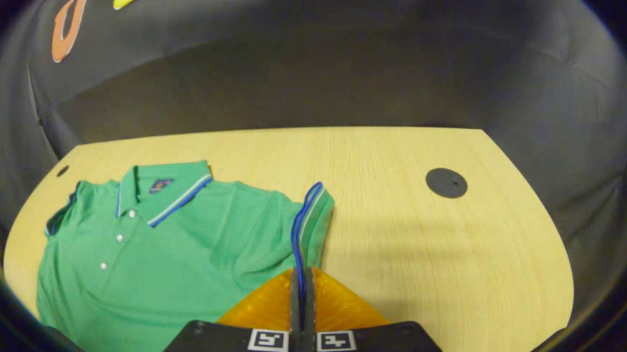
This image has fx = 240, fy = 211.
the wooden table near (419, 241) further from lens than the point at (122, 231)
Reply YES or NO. NO
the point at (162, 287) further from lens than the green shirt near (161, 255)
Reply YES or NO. NO
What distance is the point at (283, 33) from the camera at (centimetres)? 22.5 centimetres
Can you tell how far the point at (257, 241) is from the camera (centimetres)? 19.3 centimetres
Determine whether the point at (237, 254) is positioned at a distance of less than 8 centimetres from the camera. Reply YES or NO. NO
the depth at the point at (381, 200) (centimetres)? 21.1 centimetres
